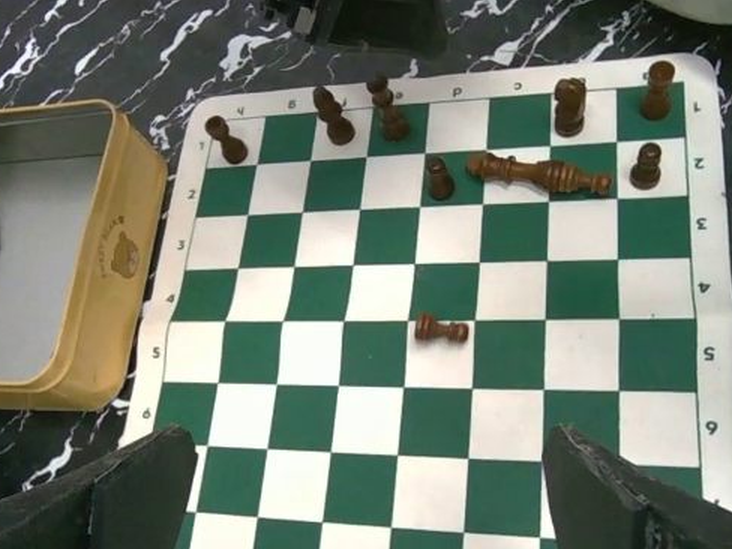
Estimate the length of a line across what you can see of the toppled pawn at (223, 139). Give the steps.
Actual size ≈ 3.3 cm
Opposite edges: (207, 120), (242, 161)
Size in the image = √((242 - 207)² + (161 - 120)²) = 54 px
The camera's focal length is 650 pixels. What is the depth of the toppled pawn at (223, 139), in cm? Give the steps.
Distance from the camera = focal length · actual size / size in the image = 650 · 3.3 / 54 = 39.7 cm
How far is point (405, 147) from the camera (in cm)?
39.8
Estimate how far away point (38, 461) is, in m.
0.392
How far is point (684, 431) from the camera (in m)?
0.313
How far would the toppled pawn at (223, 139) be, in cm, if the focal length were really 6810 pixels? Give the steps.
Distance from the camera = focal length · actual size / size in the image = 6810 · 3.3 / 54 = 416.2 cm
